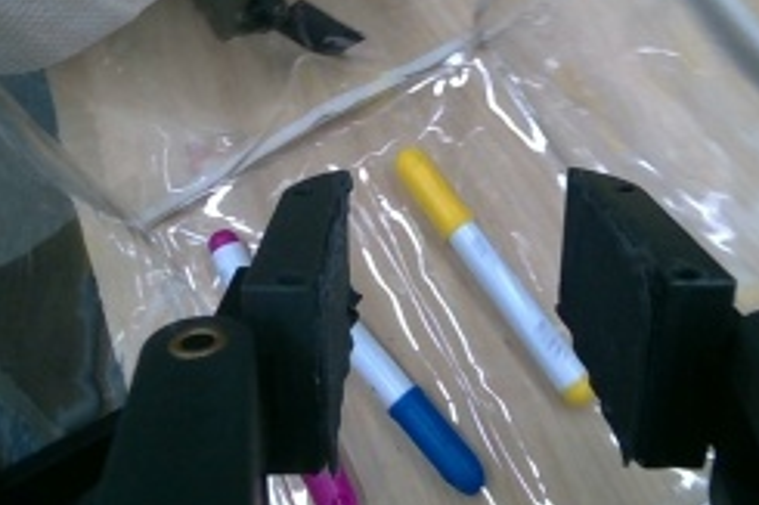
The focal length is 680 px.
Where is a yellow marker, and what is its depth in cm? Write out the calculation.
Location: (429, 184)
Edges: (404, 154), (590, 402)
Apparent span = sqrt((590 - 404)**2 + (402 - 154)**2) = 310 px
Physical span ~ 13.6 cm
Depth = focal length * physical span / apparent span = 680 * 13.6 / 310 = 29.8 cm
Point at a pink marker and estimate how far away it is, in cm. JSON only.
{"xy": [333, 491], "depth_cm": 26.5}
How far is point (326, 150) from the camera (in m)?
0.333
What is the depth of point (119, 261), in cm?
31.5
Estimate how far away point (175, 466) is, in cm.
5.3
